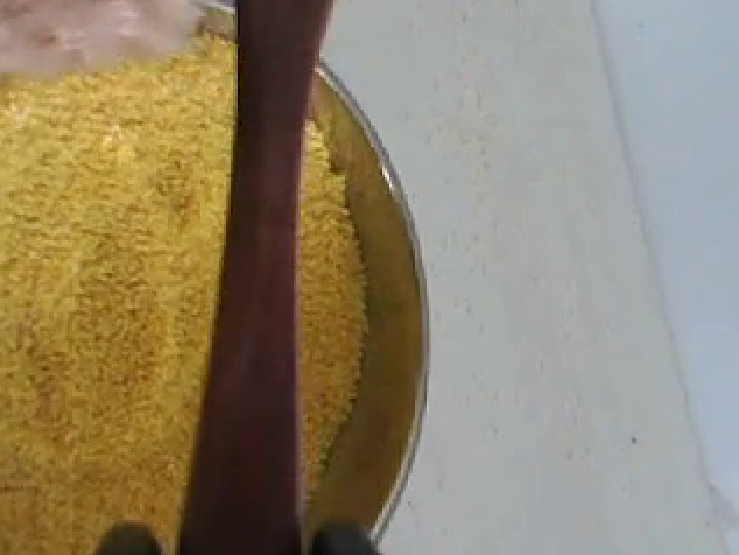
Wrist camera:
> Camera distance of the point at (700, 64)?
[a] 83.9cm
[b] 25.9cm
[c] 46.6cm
c
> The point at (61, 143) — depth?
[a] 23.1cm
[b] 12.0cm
a
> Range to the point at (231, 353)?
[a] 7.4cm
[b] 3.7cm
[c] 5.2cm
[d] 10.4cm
d
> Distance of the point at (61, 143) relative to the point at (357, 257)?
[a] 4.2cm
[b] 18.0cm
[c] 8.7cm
c
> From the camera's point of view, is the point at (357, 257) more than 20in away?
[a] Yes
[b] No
b
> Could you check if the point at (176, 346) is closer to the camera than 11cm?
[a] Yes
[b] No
b
